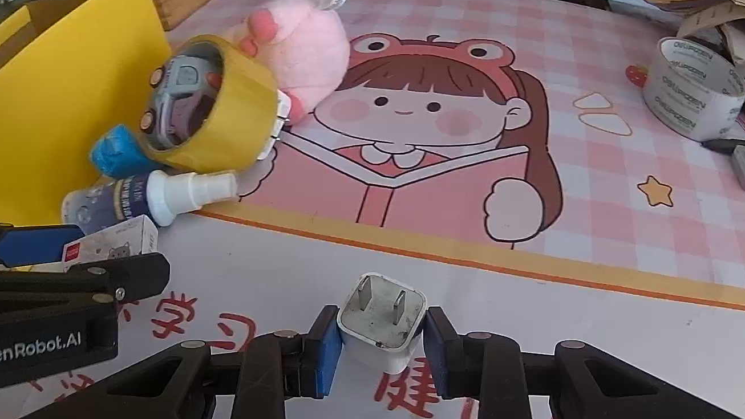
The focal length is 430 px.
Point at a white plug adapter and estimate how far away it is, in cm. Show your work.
Position in the image: (381, 326)
Edges: (364, 364), (397, 282)
Size in the image = sqrt((397 - 364)^2 + (364 - 282)^2) = 88 px
Real size: about 2.9 cm
Depth = focal length * real size / size in the image = 430 * 2.9 / 88 = 14.2 cm
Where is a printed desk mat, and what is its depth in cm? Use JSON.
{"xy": [595, 292], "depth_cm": 18.5}
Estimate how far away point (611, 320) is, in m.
0.175
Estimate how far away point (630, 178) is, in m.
0.228
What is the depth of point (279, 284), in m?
0.204
